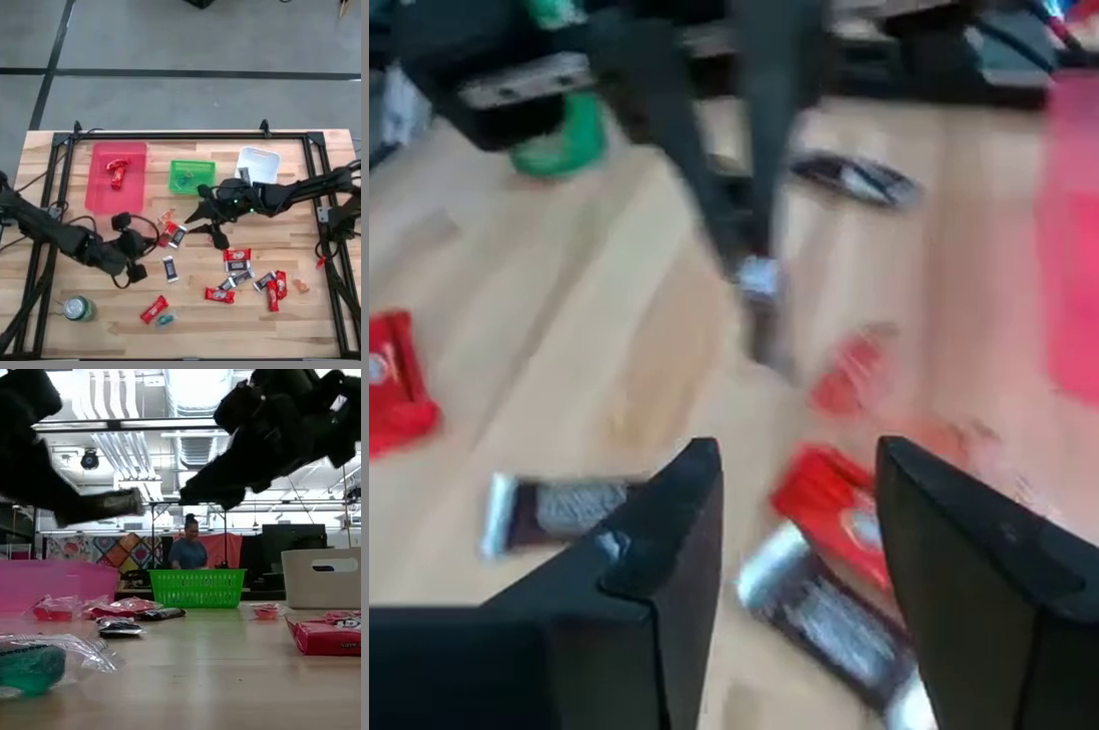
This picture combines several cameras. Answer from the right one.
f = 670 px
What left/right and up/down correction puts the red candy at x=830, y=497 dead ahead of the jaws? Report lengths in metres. Right by 0.018 meters; down by 0.078 meters.
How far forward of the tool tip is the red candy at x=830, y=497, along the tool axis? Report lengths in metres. 0.117 meters.
